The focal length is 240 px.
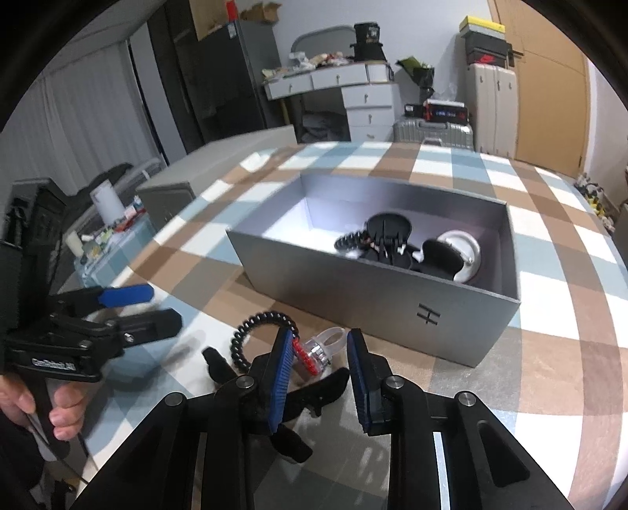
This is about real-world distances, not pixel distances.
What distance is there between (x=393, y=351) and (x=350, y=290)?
5.2 centimetres

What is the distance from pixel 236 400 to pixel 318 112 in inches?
86.07

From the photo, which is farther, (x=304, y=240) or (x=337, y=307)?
(x=304, y=240)

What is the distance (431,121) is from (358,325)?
1.37 m

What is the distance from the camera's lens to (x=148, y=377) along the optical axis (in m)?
0.15

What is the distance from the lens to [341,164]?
0.40 meters

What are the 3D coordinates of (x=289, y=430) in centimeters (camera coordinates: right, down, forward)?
(-1.6, 8.1, 10.4)

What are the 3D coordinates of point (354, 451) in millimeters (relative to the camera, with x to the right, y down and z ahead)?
(18, 95, 103)

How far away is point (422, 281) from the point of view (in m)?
0.10

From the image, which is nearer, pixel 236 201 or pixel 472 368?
pixel 472 368

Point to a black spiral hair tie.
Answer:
[255,329]

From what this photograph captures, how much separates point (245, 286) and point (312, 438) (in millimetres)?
142

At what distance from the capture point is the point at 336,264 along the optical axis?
0.398ft

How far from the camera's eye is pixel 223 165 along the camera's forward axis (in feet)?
1.45

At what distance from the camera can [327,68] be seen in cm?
118.4

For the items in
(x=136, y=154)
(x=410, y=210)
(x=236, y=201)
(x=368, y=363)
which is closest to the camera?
(x=368, y=363)

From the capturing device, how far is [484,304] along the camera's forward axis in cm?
8.8

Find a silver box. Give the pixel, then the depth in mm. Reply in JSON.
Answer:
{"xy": [353, 283], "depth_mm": 124}

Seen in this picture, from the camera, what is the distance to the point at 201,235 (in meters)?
0.30
